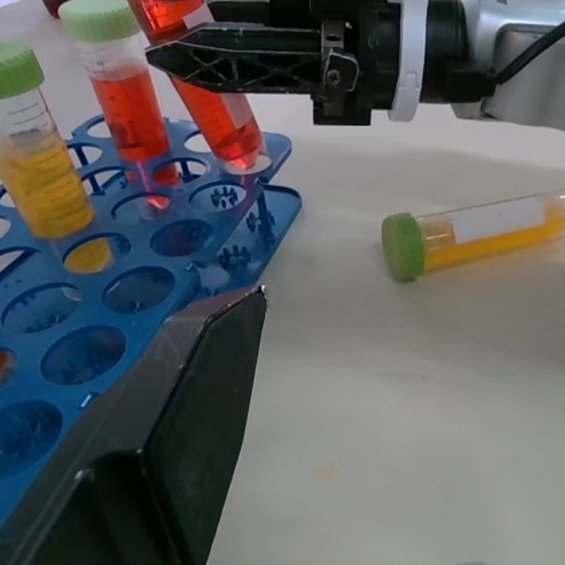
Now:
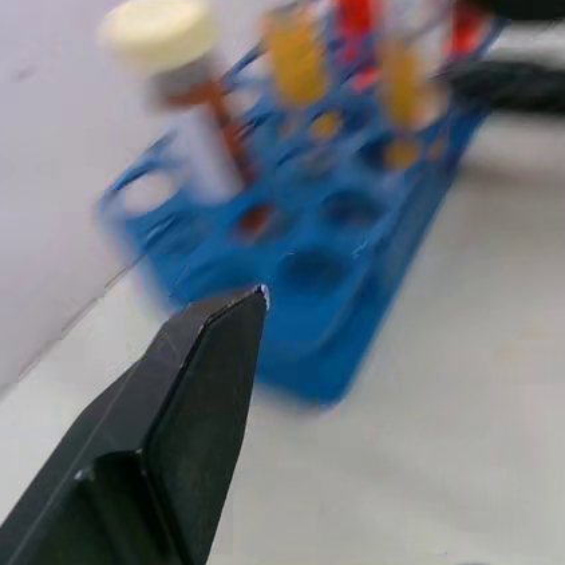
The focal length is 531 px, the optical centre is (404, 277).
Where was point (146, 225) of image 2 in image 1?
out of view
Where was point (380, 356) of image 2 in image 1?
hidden
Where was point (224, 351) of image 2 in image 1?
on the gripper
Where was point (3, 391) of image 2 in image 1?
out of view
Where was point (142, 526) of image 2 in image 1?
on the gripper
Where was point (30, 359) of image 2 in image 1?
out of view
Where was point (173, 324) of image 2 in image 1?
on the gripper
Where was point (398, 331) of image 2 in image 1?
hidden
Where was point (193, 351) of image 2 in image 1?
on the gripper
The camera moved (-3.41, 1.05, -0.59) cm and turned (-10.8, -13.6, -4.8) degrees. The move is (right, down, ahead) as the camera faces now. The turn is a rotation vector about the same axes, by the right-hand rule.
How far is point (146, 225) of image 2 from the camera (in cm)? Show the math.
Match in image 1: out of view, so can't triangulate
Depth by eye ≈ 23.4 cm
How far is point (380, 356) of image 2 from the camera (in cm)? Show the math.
Match in image 1: hidden, so can't triangulate
Depth by eye ≈ 23.0 cm
